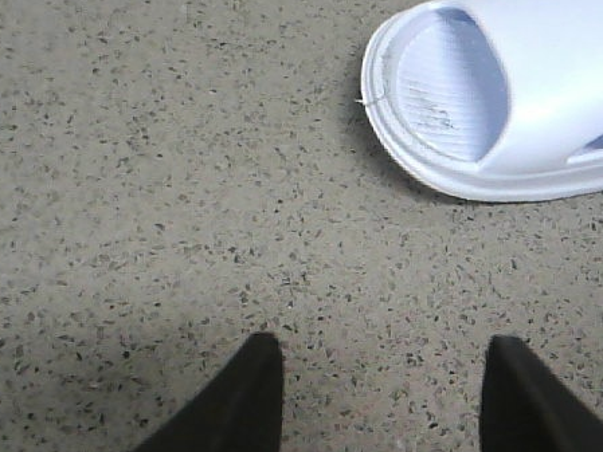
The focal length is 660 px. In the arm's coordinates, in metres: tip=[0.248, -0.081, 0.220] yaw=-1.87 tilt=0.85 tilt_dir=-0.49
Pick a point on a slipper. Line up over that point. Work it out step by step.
Slipper: at (580, 79)
Where the gripper would land: (300, 445)
Error right in the image: about 0.084 m
Error up in the image: about 0.123 m
Image right, in the arm's axes = (cos(yaw), sin(yaw)) = (cos(-1.87), sin(-1.87)) = (-0.295, -0.956)
Image up, in the arm's axes = (-sin(yaw), cos(yaw)) = (0.956, -0.295)
Move = error right * image right + error up * image up = 0.084 * (-0.295, -0.956) + 0.123 * (0.956, -0.295) = (0.093, -0.117) m
Goal = tip + move = (0.248, -0.081) + (0.093, -0.117) = (0.341, -0.198) m
Distance to move = sqrt(0.093^2 + (-0.117)^2) = 0.149 m
Lined up before moving (within 0.02 m)? 0.149 >= 0.02, so no
